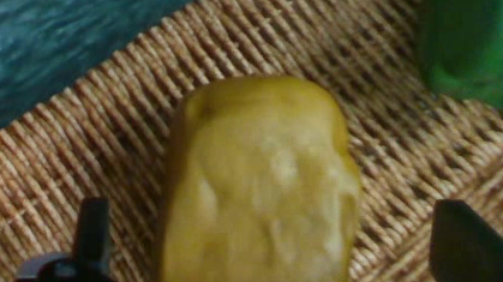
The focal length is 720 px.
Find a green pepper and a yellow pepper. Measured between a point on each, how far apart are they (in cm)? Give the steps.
Green pepper: at (473, 47), depth ≈ 20.2 cm
Yellow pepper: at (257, 229), depth ≈ 18.4 cm
Gap across the image ≈ 7.8 cm
Depth gap = 20.2 - 18.4 = 1.8 cm
Straight-line distance = sqrt(gap across the image^2 + depth gap^2) = sqrt(7.8^2 + 1.8^2) = 8.0 cm
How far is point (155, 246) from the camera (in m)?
0.192
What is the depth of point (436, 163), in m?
0.241
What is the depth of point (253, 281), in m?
0.181
